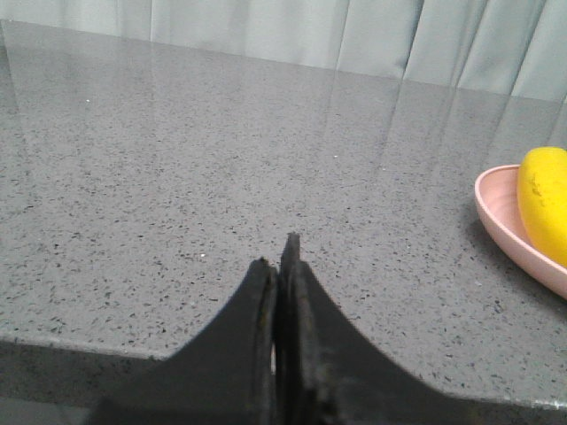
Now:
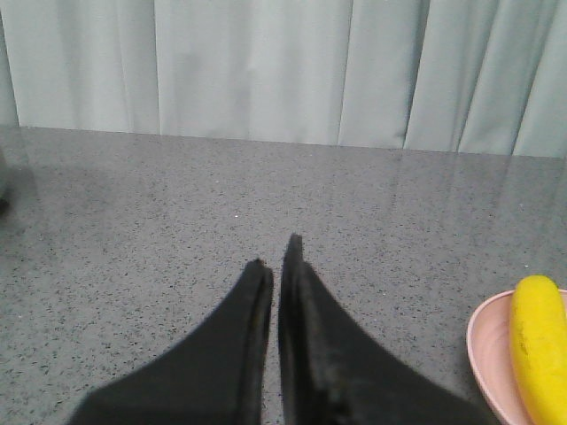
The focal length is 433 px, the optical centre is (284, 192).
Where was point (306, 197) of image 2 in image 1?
[304, 98]
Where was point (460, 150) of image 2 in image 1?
[459, 86]
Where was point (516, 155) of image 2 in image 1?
[514, 95]
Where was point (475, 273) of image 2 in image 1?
[477, 163]
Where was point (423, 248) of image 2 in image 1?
[423, 142]
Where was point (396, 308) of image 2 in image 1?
[397, 177]
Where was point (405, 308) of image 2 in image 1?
[406, 178]
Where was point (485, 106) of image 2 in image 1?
[490, 40]
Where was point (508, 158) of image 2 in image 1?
[506, 98]
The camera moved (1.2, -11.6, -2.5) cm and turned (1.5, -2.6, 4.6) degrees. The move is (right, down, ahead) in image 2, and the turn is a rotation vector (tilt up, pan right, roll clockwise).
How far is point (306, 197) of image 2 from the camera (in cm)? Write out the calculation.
Match in image 1: (304, 98)
Lens distortion: small
Corrected for the turn = (304, 98) rotated by (-1.5, 2.6, -4.6) degrees = (316, 107)
Parallax in y = 107 - 197 = -90 px
Pixels from centre = 107 - 192 = -85 px
Depth = (focal length * move down - pixels from centre * move ahead) / parallax = (433 * (-11.6) - (-85) * (-2.5)) / (-90) = (-5022.8 - 212.5) / (-90) = -5235.3 / (-90) = 58.2 cm
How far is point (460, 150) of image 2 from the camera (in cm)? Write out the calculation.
Match in image 1: (459, 86)
Lens distortion: small
Corrected for the turn = (459, 86) rotated by (-1.5, 2.6, -4.6) degrees = (472, 81)
Parallax in y = 81 - 150 = -69 px
Pixels from centre = 81 - 192 = -111 px
Depth = (focal length * move down - pixels from centre * move ahead) / parallax = (433 * (-11.6) - (-111) * (-2.5)) / (-69) = (-5022.8 - 277.5) / (-69) = -5300.3 / (-69) = 76.8 cm
